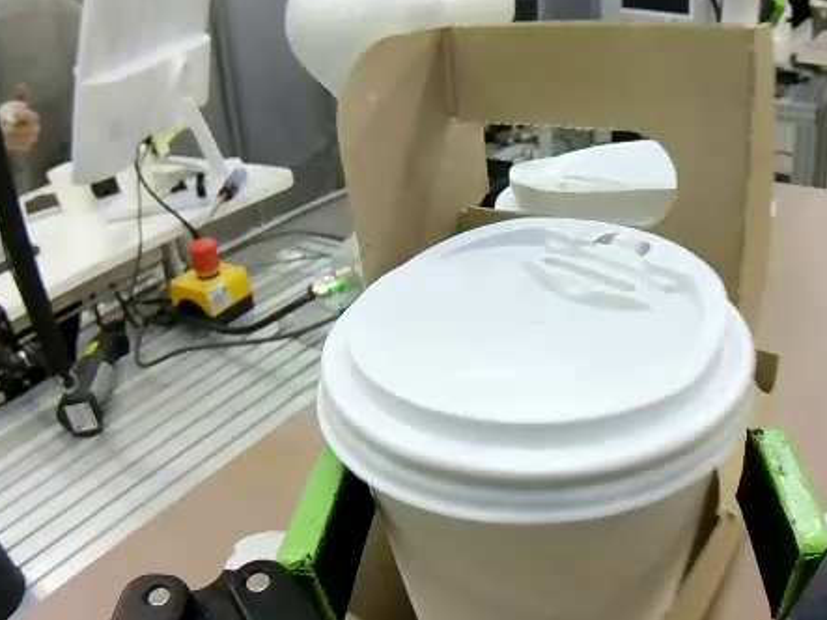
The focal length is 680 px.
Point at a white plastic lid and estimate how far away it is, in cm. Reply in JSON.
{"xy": [549, 368], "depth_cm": 9.7}
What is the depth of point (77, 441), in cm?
58.2
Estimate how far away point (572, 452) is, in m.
0.087
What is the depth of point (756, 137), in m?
0.156
